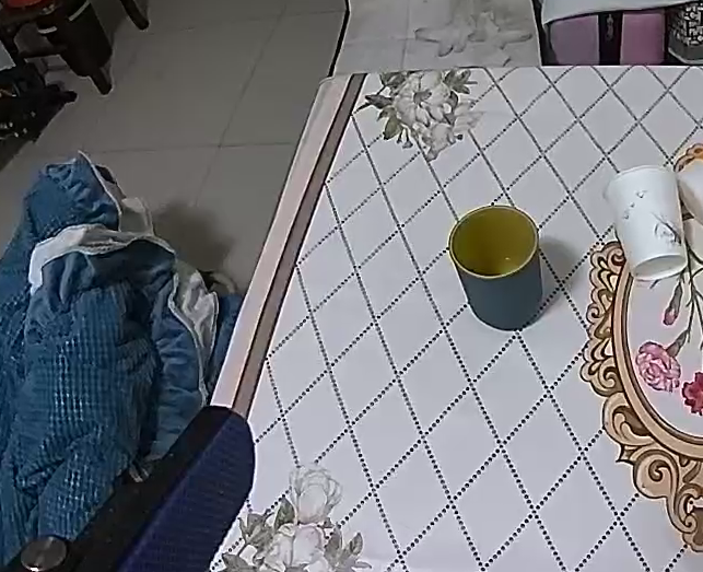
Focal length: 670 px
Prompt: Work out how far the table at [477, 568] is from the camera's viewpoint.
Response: about 496 mm

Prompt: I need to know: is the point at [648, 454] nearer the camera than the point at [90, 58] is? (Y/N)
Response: Y

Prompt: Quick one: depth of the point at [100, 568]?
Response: about 82 mm

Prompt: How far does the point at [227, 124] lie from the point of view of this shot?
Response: about 1993 mm

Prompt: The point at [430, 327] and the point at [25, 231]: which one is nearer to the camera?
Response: the point at [430, 327]

